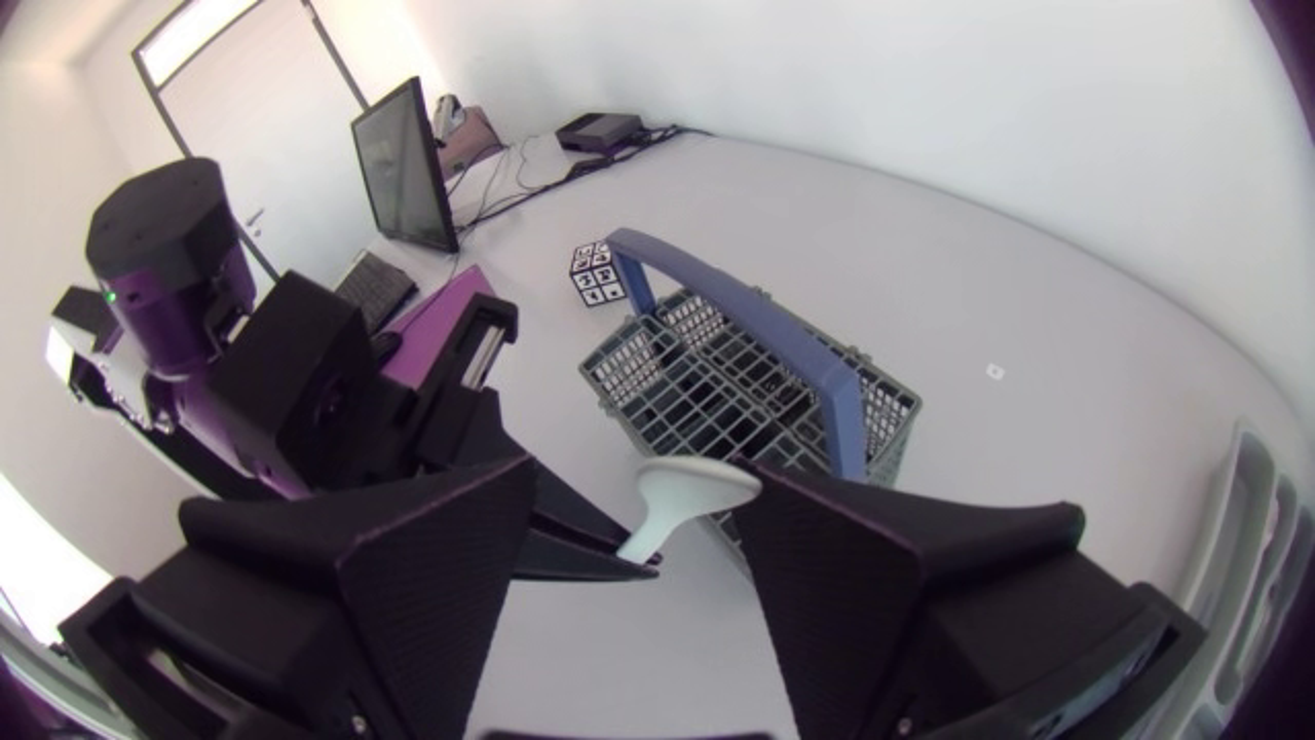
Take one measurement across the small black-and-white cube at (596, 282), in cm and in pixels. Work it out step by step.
Actual size ~ 8.3 cm
Opposite edges: (584, 245), (604, 303)
Size in pixels = sqrt((604 - 584)**2 + (303 - 245)**2) = 61 px
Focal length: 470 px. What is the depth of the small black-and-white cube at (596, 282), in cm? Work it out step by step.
Distance from the camera = focal length * actual size / size in pixels = 470 * 8.3 / 61 = 64.0 cm
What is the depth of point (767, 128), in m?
0.78
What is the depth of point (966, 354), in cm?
37.8
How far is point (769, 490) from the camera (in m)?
0.09
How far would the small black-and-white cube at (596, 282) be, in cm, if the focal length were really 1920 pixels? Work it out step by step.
Distance from the camera = focal length * actual size / size in pixels = 1920 * 8.3 / 61 = 261.2 cm
